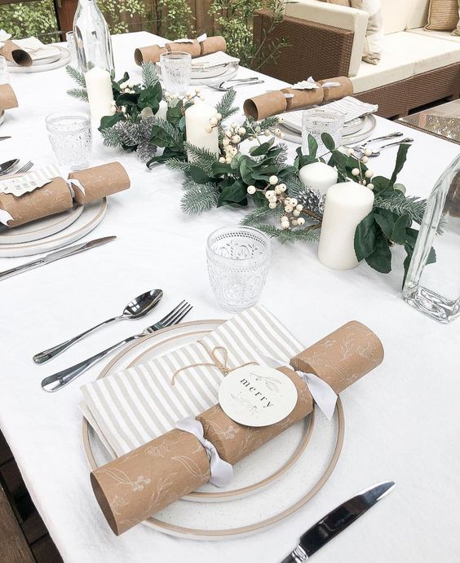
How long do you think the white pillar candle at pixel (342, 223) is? 11.5 cm end to end.
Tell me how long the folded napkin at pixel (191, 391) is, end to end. It's about 22.5 cm long.
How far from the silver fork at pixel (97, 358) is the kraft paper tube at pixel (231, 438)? Somewhere around 21.9 cm.
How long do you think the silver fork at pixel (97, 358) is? About 18.9 cm.
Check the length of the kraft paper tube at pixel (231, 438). Around 30.1 cm, longest side.
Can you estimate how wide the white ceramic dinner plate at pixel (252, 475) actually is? 23.1 cm or so.
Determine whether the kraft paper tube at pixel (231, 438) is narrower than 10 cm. Yep.
